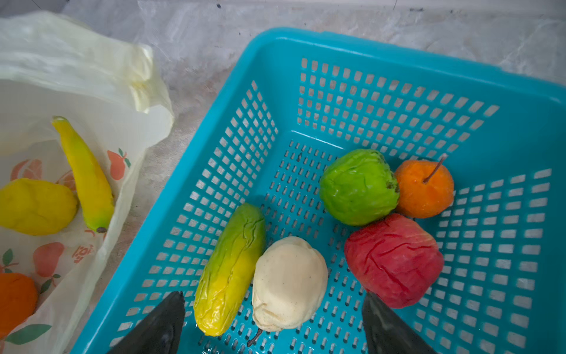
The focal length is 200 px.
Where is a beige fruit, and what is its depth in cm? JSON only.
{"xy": [289, 282], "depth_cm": 15.8}
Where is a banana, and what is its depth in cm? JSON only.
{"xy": [85, 174], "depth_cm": 26.4}
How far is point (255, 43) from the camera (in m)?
0.183
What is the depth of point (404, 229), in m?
0.158
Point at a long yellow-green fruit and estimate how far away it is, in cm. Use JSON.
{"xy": [229, 269], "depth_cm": 18.7}
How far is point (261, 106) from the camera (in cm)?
21.1
